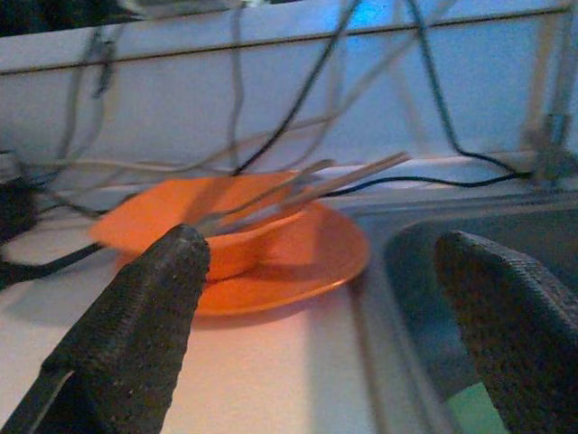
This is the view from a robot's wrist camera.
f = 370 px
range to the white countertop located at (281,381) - 8.6 inches
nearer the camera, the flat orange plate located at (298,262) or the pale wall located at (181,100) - the flat orange plate
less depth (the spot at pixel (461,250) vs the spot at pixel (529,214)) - the spot at pixel (461,250)
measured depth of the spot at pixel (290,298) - 10.5 inches
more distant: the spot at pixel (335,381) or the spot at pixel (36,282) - the spot at pixel (36,282)
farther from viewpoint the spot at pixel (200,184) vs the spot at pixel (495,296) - the spot at pixel (200,184)
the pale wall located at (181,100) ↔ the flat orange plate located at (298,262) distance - 10.7 inches
